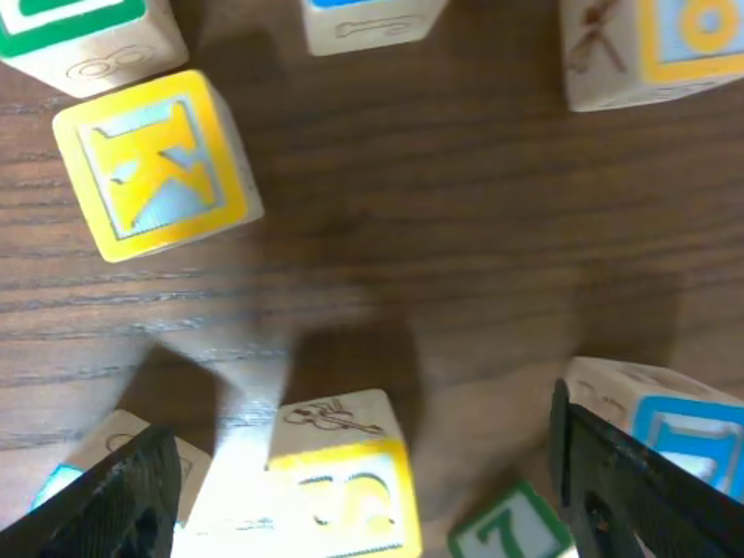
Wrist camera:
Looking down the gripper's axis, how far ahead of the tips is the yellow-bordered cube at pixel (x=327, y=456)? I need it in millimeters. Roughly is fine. The approach-axis offset between the TCP and the yellow-bordered cube at pixel (x=327, y=456) is 8 millimetres.
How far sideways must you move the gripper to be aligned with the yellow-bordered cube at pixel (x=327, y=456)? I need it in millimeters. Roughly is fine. Laterally, the yellow-bordered cube at pixel (x=327, y=456) lies away from the gripper tips by 6 millimetres left.
